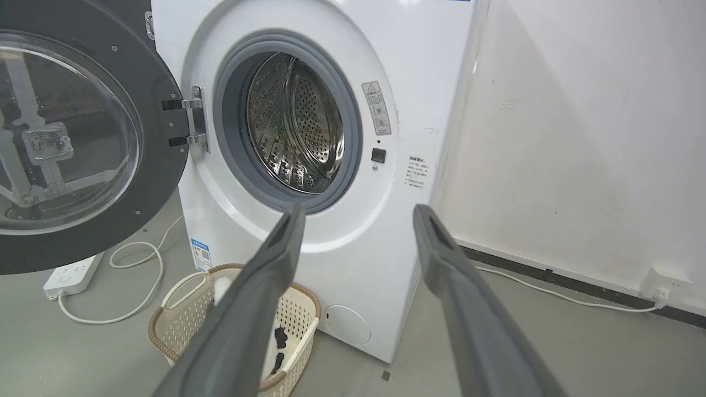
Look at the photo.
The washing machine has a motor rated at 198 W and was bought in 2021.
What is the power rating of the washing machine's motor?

The motor is rated at 198 W.

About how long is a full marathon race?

About 42 kilometres

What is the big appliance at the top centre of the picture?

A front-loading washing machine

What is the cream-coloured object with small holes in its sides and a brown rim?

A laundry basket

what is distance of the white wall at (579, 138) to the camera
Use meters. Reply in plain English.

The white wall at (579, 138) sits about 0.723 m away.

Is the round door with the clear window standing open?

Yes, the round door is swung wide open.

